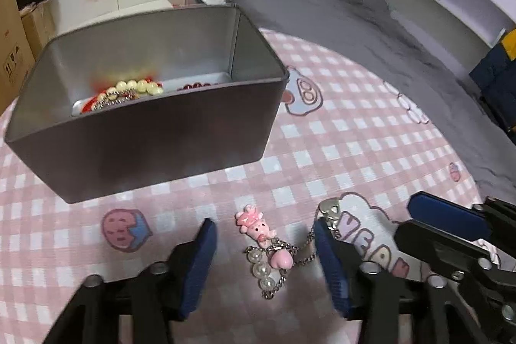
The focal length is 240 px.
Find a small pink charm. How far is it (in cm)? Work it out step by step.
Location: (251, 221)
Edges: (239, 212), (268, 239)
Apparent span = sqrt((268 - 239)**2 + (239 - 212)**2) = 40 px
Real span ~ 2.2 cm
Depth = focal length * real span / apparent span = 240 * 2.2 / 40 = 13.2 cm
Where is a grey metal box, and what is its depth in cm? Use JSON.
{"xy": [175, 135], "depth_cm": 10.3}
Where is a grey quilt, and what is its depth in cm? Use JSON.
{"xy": [347, 19], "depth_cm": 85.0}
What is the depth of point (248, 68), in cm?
14.8
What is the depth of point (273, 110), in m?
0.12
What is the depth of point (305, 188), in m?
0.15
